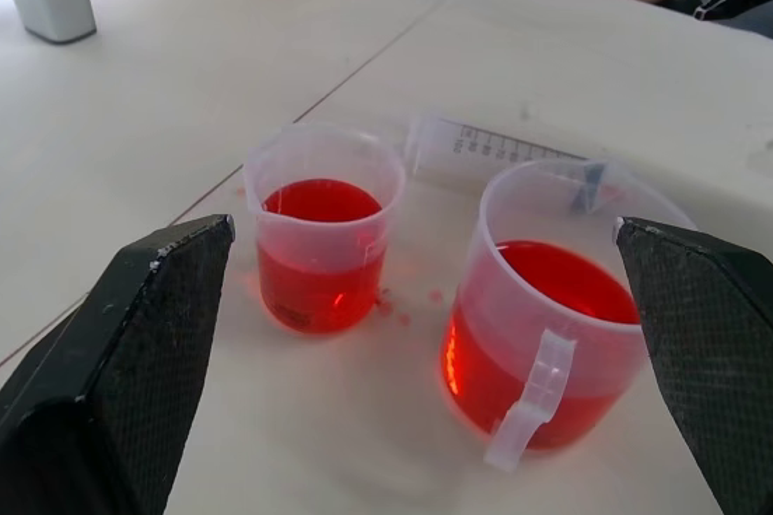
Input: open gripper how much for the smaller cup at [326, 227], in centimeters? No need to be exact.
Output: Looks like 6 cm.
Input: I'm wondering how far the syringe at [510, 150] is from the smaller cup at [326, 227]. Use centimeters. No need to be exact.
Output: Just about 18 cm.
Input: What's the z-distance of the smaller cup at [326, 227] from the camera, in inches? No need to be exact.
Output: The smaller cup at [326, 227] sits about 9 in away.
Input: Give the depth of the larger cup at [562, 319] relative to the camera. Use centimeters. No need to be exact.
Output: Its depth is about 19 cm.
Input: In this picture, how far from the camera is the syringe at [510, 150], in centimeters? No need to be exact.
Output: 36 cm.
